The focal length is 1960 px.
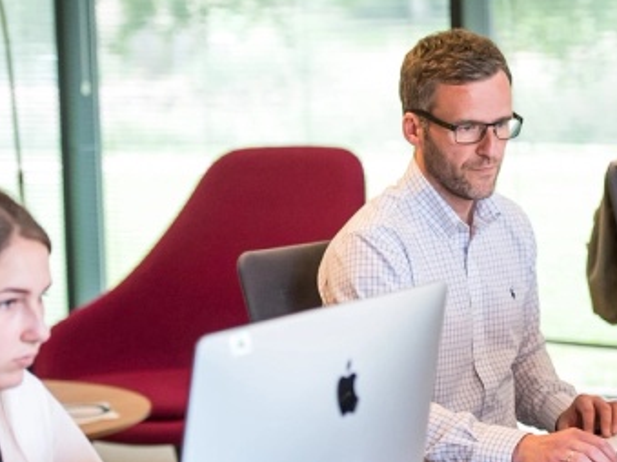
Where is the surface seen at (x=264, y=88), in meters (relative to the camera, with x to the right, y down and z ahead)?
(-0.15, -0.49, 6.76)

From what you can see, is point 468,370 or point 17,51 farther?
point 17,51

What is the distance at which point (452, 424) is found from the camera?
3.01 m

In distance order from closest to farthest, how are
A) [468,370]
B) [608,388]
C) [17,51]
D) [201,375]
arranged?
[201,375]
[468,370]
[608,388]
[17,51]

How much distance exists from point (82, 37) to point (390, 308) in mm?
5411

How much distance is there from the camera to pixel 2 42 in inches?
285

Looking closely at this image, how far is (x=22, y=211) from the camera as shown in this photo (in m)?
2.27

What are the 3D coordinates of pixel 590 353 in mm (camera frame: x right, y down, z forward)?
(890, 387, 6145)

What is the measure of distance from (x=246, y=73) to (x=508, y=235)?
3.42 m

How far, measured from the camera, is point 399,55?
21.3ft

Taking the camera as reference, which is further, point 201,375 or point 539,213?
point 539,213

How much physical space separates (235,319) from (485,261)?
224 centimetres

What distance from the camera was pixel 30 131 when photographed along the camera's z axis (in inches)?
285

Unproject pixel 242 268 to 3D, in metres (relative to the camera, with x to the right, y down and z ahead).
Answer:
(-0.11, 0.06, 3.24)

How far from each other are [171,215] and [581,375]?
5.46 feet

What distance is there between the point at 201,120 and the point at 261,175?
1.37m

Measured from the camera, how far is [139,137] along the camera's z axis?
7065 mm

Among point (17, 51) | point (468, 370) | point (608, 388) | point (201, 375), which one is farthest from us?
point (17, 51)

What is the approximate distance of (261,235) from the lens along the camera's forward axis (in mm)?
5562

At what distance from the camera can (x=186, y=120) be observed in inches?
273

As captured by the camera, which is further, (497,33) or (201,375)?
(497,33)

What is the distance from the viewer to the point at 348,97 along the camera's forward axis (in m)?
6.57

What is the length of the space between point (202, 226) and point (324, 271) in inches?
92.5
